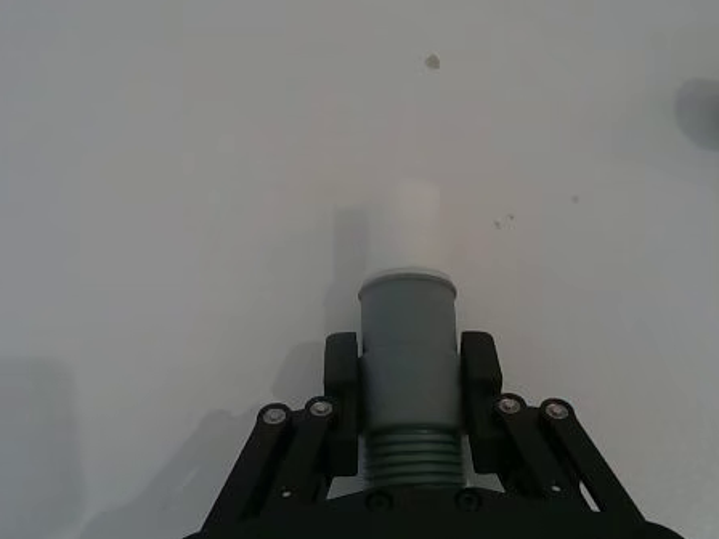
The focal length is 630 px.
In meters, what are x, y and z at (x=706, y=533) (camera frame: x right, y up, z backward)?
(0.091, -0.069, -0.159)

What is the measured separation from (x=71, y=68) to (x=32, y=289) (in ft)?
0.259

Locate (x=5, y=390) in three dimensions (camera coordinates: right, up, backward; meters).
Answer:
(-0.092, -0.032, -0.167)

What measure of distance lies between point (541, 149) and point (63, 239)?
151 mm

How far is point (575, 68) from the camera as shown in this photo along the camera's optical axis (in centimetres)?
22.4

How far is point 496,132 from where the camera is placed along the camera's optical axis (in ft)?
0.687

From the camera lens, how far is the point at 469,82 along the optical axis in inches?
8.58

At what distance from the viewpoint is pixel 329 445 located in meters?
0.146

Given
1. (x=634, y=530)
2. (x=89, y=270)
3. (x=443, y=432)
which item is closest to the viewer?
(x=634, y=530)

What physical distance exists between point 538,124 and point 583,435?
113 millimetres

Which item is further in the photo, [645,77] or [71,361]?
[645,77]

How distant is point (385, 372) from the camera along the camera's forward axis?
157mm

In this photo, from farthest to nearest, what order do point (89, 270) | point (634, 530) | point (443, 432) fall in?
point (89, 270) → point (443, 432) → point (634, 530)

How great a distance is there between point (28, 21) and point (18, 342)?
11.6cm

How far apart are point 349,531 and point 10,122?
0.169 metres

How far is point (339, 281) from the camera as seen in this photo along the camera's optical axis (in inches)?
7.27

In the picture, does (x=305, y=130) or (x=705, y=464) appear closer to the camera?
(x=705, y=464)

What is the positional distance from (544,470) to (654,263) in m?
0.092

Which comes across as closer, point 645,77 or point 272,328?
point 272,328

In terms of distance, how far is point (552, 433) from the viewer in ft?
0.466

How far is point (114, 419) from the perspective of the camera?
0.544 ft

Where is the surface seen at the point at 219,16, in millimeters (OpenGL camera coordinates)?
(-49, 88, -224)

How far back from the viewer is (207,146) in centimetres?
20.1
